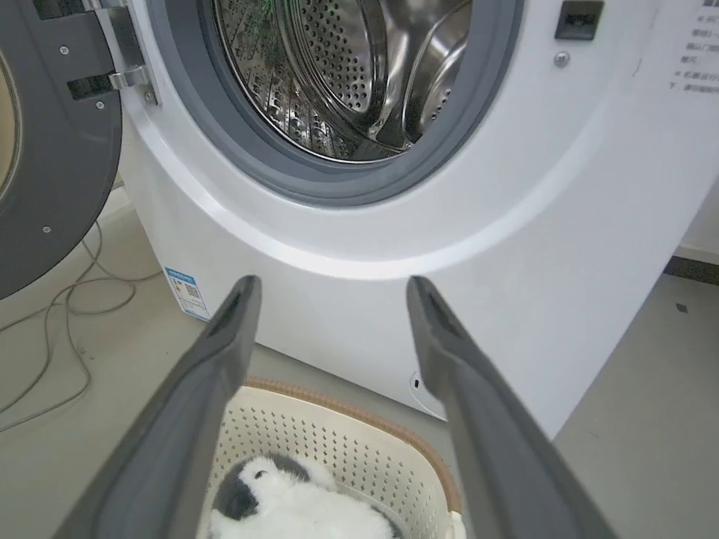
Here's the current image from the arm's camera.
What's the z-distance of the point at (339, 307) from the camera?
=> roughly 0.450 m
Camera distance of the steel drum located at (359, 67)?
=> roughly 0.655 m
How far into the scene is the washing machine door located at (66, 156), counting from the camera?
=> roughly 0.360 m
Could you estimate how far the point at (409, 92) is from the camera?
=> roughly 0.648 m
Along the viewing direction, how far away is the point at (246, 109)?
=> roughly 0.437 m
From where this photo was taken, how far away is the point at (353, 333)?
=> roughly 0.471 m
